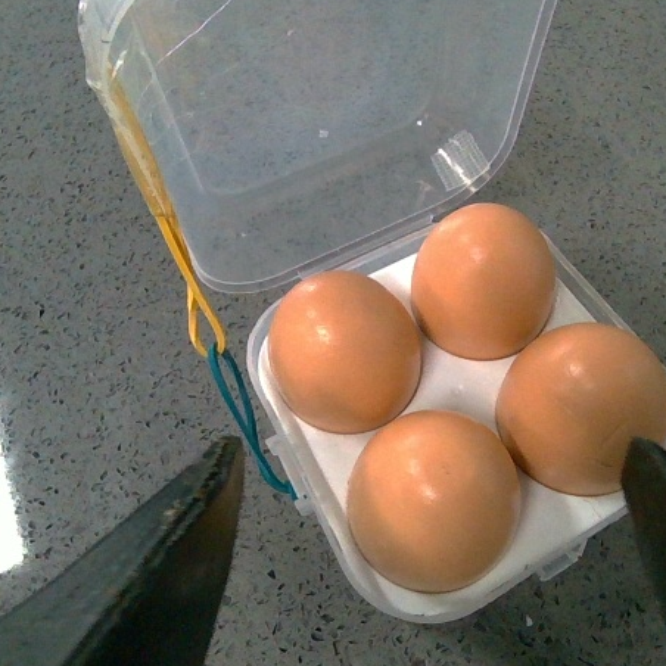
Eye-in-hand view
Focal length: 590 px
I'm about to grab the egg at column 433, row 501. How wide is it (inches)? 1.6
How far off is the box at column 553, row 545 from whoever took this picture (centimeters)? 14.2
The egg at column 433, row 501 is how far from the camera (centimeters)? 12.7
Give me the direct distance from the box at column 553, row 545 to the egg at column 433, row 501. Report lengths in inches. 1.5
